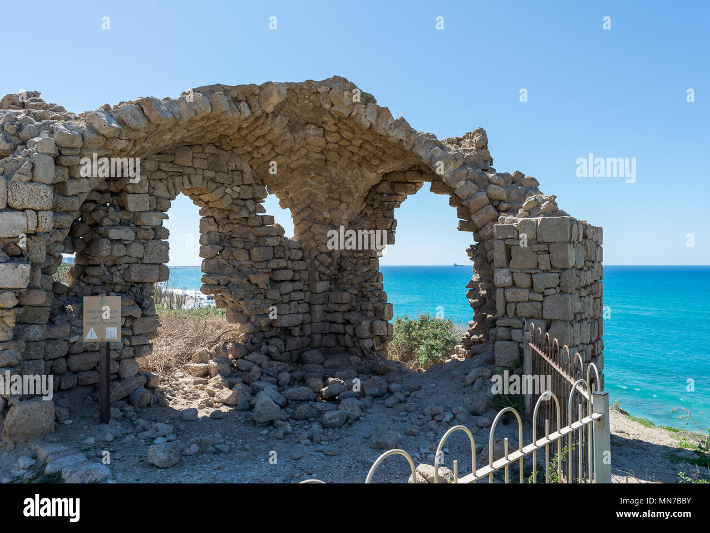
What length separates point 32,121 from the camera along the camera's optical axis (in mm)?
5639

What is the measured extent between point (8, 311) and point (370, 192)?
21.8 feet

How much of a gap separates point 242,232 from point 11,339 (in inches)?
161

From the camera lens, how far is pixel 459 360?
866cm

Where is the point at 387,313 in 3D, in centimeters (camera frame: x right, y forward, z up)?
(66, 991, -95)

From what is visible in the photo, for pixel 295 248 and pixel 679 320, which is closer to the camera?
pixel 295 248

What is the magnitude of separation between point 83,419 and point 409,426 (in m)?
3.94

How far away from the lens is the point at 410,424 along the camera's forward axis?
6.59 metres

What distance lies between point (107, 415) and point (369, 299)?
5396 millimetres

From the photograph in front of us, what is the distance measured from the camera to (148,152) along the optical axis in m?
6.97

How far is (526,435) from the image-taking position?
19.4ft

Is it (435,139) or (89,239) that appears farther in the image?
(435,139)

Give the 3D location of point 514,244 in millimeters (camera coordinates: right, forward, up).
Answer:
(2236, 6814, 311)

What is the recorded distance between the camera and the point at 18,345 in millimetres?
5294

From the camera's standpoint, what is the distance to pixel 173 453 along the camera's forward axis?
4.95 m

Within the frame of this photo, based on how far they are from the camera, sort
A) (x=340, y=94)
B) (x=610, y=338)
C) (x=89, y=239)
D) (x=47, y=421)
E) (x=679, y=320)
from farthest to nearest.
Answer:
(x=679, y=320)
(x=610, y=338)
(x=340, y=94)
(x=89, y=239)
(x=47, y=421)

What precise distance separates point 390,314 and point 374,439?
4222 mm

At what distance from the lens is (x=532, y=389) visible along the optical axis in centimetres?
624

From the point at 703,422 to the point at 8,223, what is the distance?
14183 mm

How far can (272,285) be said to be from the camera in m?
9.04

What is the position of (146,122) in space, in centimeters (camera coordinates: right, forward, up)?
(-262, 615, 180)

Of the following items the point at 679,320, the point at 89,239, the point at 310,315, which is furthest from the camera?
the point at 679,320
